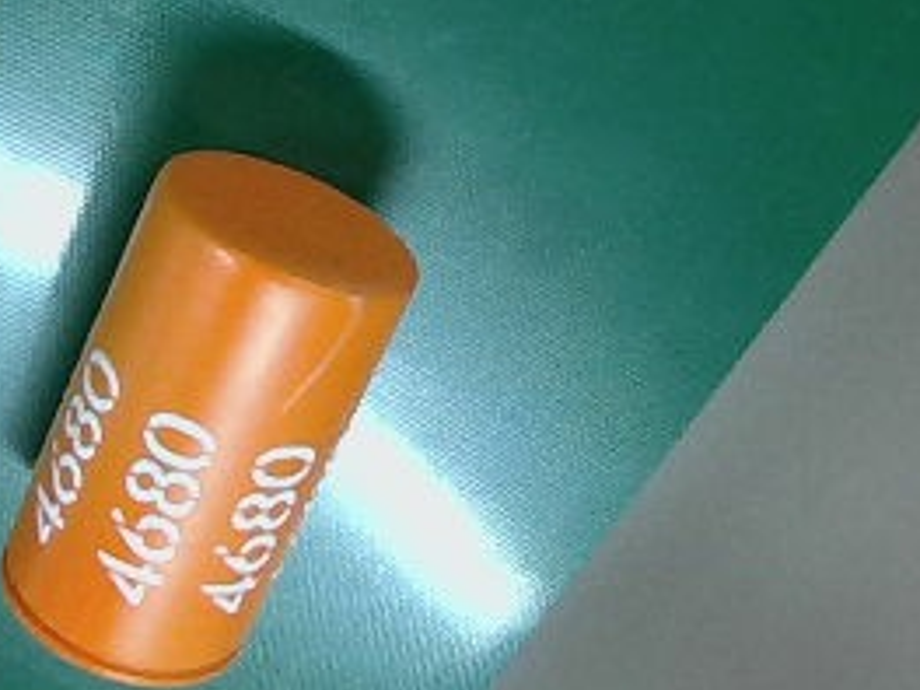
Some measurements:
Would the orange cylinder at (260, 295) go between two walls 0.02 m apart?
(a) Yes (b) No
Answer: (b) No
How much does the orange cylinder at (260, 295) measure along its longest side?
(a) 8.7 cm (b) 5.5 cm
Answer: (a) 8.7 cm
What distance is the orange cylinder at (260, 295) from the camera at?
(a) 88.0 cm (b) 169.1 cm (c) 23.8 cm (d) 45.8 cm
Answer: (c) 23.8 cm
